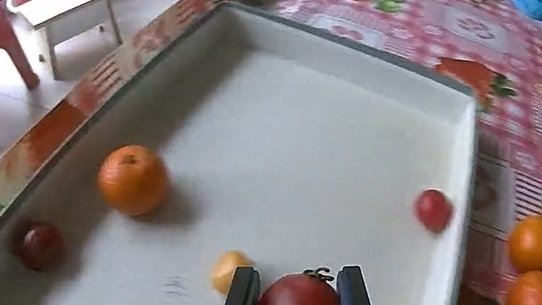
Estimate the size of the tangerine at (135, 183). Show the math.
Physical size ≈ 3.6 cm
Edge pixels: (118, 149), (149, 211)
Apparent size = √((149 - 118)² + (211 - 149)²) = 69 px
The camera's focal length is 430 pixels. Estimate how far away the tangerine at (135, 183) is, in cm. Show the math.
Distance from the camera = focal length · physical size / apparent size = 430 · 3.6 / 69 = 22.4 cm
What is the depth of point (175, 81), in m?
0.29
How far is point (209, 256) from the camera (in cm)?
21.4
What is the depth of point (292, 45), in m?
0.33
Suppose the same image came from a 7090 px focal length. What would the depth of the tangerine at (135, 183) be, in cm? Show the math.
Distance from the camera = focal length · physical size / apparent size = 7090 · 3.6 / 69 = 369.9 cm
